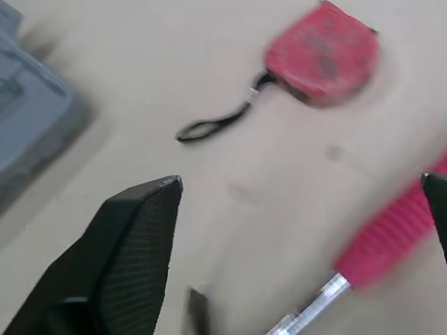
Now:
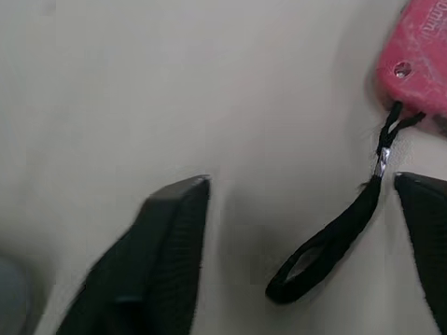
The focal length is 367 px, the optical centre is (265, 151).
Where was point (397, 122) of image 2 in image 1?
[268, 81]
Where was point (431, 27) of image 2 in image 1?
[294, 37]
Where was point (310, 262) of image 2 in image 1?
[200, 130]
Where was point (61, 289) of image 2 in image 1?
[96, 116]
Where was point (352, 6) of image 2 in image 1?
[278, 25]
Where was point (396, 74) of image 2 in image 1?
[268, 55]
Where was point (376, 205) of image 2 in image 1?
[244, 115]
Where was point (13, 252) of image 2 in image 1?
[84, 98]
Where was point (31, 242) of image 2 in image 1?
[92, 96]
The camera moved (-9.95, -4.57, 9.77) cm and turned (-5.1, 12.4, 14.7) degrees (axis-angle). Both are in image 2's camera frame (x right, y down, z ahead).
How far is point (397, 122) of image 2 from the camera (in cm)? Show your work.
Match in image 1: (268, 81)
Lens distortion: small
With the camera's turn undone = (268, 81) rotated by (5.1, -12.4, -14.7) degrees = (164, 56)
Shift in x = 164 - 397 = -233 px
Pixels from centre = 164 - 265 = -101 px
Depth = (focal length × move right - pixels from centre × move ahead) / shift = (367 × (-9.95) - (-101) × 9.77) / (-233) = (-3651.65 - (-986.77)) / (-233) = -2664.88 / (-233) = 11.4 cm
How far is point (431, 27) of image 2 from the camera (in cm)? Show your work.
Match in image 1: (294, 37)
Lens distortion: small
With the camera's turn undone = (294, 37) rotated by (5.1, -12.4, -14.7) degrees = (179, 5)
Shift in x = 179 - 431 = -252 px
Pixels from centre = 179 - 265 = -86 px
Depth = (focal length × move right - pixels from centre × move ahead) / shift = (367 × (-9.95) - (-86) × 9.77) / (-252) = (-3651.65 - (-840.22)) / (-252) = -2811.43 / (-252) = 11.2 cm
